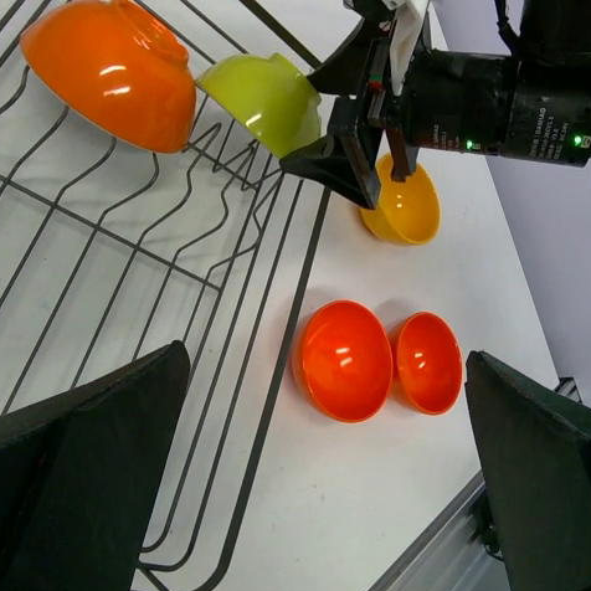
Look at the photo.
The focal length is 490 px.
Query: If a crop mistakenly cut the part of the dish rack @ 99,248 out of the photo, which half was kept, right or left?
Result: right
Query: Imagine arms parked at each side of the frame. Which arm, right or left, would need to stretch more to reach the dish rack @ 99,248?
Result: right
